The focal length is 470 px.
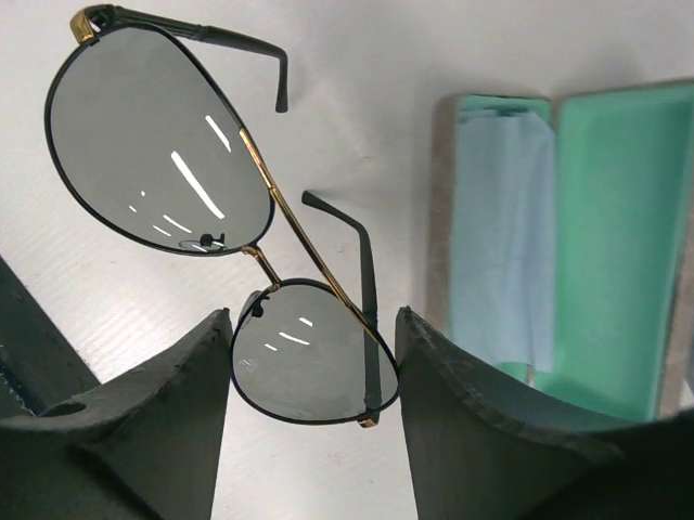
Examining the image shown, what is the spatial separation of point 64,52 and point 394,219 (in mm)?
209

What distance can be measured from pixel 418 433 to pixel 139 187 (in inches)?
3.88

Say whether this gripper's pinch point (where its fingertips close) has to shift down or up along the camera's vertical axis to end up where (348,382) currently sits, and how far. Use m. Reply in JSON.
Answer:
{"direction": "down", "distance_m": 0.020}

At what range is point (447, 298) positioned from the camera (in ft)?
0.793

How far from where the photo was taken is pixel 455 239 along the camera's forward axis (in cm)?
23.1

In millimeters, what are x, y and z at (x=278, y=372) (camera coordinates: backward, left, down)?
(-138, 21, 33)

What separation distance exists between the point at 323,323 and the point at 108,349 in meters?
0.224

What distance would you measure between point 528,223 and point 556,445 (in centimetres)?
21.3

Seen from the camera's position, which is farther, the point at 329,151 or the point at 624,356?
the point at 329,151

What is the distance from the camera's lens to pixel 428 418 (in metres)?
0.102

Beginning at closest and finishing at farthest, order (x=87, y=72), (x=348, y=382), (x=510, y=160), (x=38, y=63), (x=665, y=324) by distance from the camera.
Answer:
(x=87, y=72), (x=348, y=382), (x=665, y=324), (x=510, y=160), (x=38, y=63)

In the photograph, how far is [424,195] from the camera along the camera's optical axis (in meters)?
0.260

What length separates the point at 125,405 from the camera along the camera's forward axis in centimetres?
7.1

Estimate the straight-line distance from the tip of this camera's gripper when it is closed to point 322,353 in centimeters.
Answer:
1.6

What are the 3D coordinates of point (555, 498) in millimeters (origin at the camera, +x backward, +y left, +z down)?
(-56, -24, 28)

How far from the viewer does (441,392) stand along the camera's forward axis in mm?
92

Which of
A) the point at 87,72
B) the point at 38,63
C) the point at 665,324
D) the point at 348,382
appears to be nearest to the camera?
the point at 87,72

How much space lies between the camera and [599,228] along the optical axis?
0.728 ft

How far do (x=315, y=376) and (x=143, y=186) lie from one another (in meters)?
0.074

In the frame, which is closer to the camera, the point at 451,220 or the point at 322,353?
the point at 322,353

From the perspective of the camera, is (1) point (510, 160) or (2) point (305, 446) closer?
(1) point (510, 160)

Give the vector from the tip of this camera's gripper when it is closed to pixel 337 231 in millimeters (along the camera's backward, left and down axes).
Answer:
(-119, -5, -34)

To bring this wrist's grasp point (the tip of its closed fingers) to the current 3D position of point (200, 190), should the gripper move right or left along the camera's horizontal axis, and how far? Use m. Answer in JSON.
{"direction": "left", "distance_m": 0.032}

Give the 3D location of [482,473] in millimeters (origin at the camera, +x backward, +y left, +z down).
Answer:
(-71, -20, 32)

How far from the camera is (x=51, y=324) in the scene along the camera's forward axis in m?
0.296

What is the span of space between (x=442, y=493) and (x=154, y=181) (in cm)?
10.6

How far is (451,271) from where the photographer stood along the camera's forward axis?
237mm
